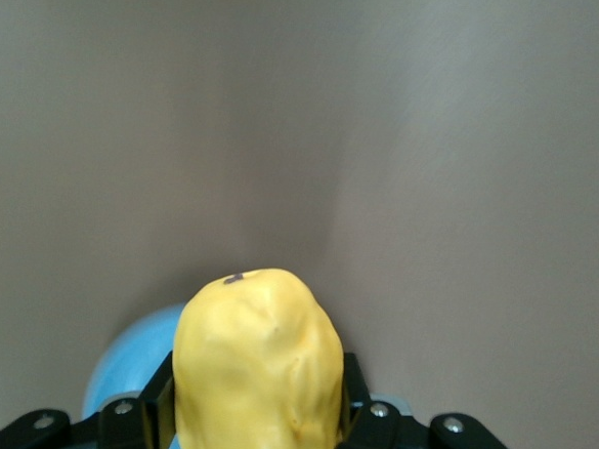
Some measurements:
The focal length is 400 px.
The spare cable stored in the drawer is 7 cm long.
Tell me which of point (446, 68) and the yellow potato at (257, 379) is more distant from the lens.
Given point (446, 68) and the yellow potato at (257, 379), the farther one from the lens is point (446, 68).
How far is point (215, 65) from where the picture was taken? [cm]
The depth of point (215, 65) is 26.0 centimetres.
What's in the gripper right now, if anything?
It appears to be holding a lumpy yellow object that looks like a potato.
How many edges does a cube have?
A cube has 12 edges.
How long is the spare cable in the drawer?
7 cm
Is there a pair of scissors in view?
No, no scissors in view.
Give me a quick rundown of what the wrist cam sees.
A lumpy yellow object with a small dark mark near its top sits at the bottom of the frame, between black gripper parts with visible screws. A smooth blue rounded shape is partly visible behind it on the left. The rest is a plain grey-brown surface with soft shadows.
